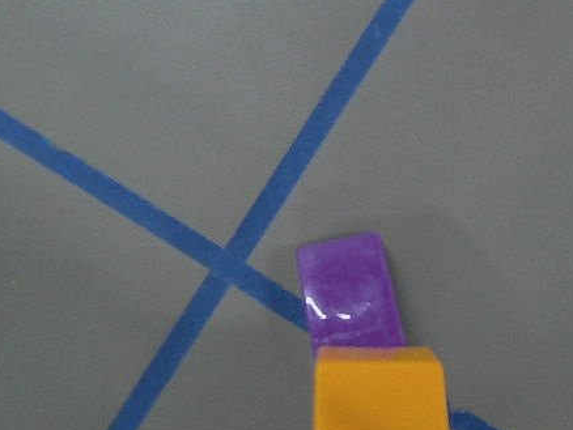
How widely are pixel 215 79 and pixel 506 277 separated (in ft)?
0.452

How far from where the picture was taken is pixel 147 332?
0.242 m

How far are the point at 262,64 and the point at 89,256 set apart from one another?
0.102m

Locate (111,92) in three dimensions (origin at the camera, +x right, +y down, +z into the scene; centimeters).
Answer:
(-6.9, -4.9, 24.5)

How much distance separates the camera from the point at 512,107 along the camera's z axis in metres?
0.228

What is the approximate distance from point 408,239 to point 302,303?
0.048 m

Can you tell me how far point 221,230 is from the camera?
240 mm

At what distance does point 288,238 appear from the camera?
0.237 m

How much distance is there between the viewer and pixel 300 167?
23.7 centimetres

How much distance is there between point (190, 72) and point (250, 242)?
0.235 ft

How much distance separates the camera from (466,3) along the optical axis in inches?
9.07

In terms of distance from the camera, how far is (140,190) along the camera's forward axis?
0.243m

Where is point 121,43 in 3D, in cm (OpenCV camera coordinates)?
(-6.6, -6.8, 24.5)

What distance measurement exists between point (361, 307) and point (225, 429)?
0.262 ft

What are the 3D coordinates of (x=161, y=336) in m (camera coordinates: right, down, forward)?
(-0.049, 0.048, 0.242)

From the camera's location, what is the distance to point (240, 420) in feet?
0.782

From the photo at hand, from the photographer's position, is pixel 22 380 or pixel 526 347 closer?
pixel 526 347

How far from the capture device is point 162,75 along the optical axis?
243mm

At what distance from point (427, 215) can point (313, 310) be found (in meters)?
0.061
